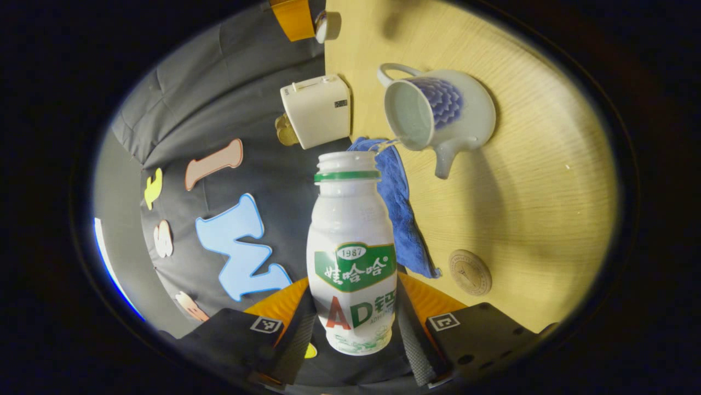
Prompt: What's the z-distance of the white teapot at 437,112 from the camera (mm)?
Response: Approx. 81 millimeters

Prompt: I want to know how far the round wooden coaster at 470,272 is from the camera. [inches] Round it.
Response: Approx. 8 inches

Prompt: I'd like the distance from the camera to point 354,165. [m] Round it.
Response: Approx. 0.09 meters

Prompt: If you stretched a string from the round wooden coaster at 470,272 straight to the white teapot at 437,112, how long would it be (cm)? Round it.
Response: Approx. 25 centimeters

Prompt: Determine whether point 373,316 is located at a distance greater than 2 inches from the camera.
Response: Yes

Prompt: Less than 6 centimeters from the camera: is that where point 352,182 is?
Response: No

